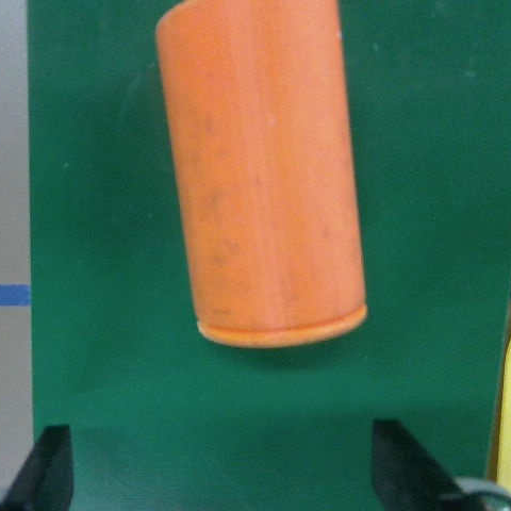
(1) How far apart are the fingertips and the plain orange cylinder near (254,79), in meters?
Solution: The gap is 0.108 m.
